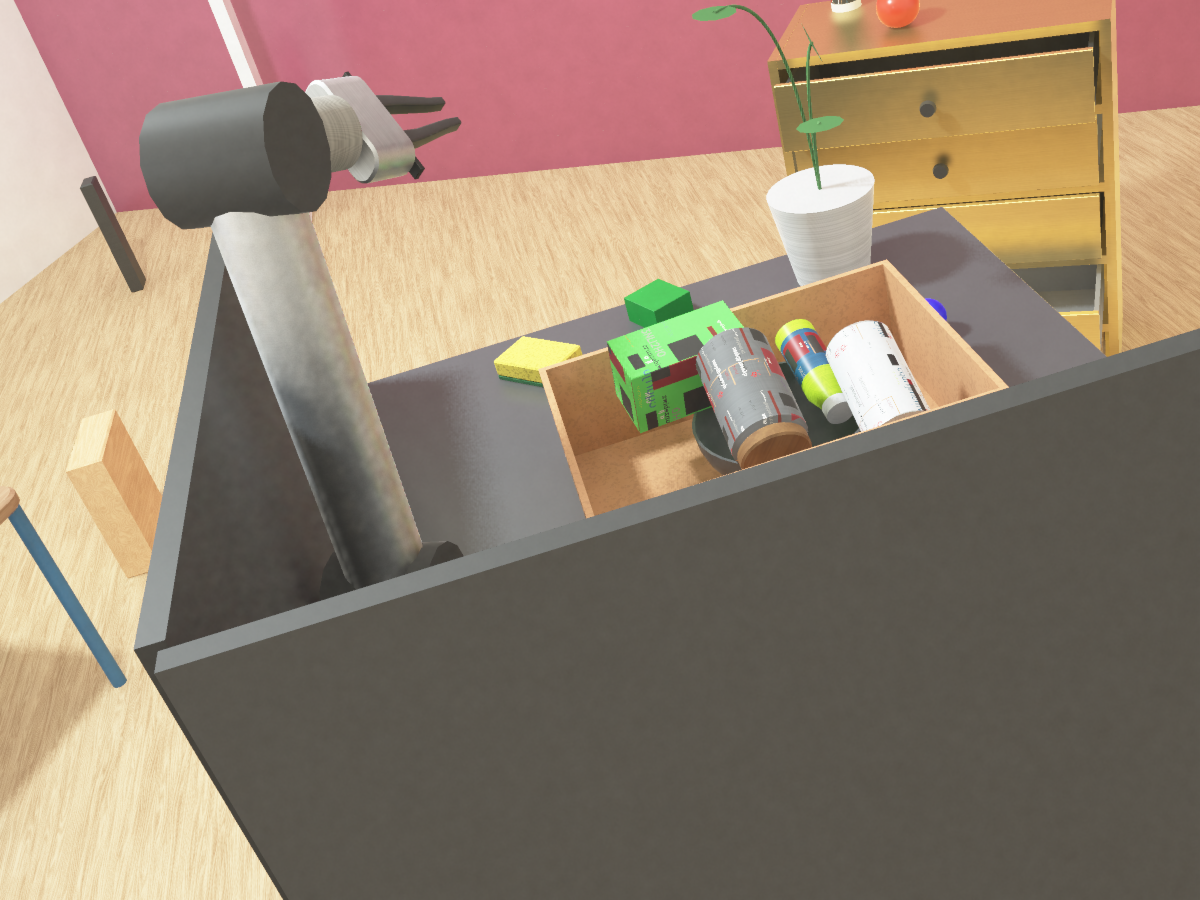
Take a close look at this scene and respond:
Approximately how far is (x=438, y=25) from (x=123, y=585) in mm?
2042

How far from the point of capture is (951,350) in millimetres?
1289

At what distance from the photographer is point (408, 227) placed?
4.045 m

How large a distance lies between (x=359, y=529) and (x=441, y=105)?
0.508 metres

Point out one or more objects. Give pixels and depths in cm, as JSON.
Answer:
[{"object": "box", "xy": [666, 366], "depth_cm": 130.5}, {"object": "bottle", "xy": [812, 369], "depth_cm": 132.2}]

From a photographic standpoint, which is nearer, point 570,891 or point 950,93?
point 570,891

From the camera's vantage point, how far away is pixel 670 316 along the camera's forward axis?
1.663 metres

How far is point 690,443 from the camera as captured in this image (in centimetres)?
144.4

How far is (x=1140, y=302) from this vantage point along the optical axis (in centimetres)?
273.6

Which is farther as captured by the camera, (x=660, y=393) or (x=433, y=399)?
(x=433, y=399)

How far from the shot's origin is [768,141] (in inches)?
152.03

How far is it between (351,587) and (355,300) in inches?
104.08

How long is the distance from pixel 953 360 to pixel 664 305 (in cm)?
45.8

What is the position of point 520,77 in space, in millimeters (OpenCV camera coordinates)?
(-242, -1136, 3993)

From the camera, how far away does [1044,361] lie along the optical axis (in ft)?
4.640

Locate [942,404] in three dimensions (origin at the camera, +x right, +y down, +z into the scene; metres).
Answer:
(0.359, -0.048, 1.373)

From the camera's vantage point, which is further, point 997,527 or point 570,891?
point 570,891

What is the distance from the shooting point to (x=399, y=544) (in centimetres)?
113.2
